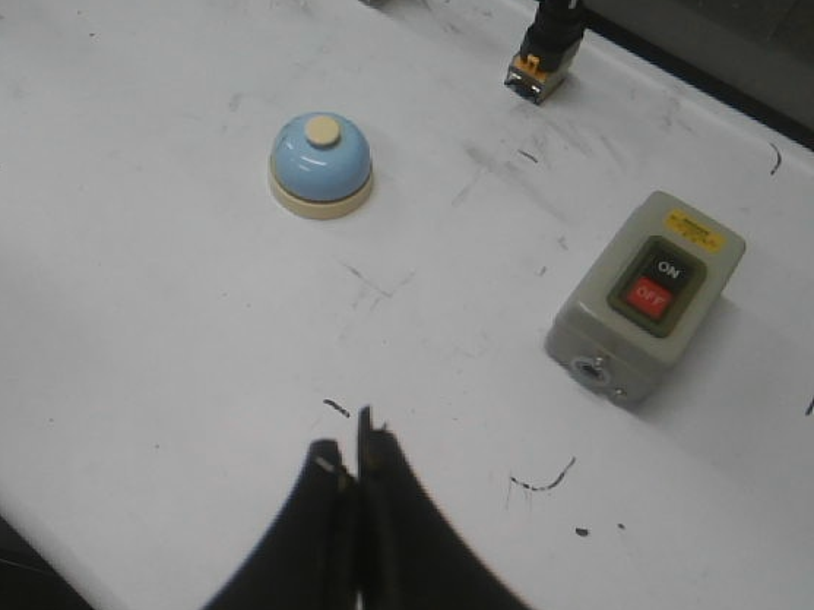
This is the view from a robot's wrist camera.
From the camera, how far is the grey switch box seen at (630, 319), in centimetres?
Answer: 34.2 centimetres
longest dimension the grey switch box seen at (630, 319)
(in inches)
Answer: 4.2 inches
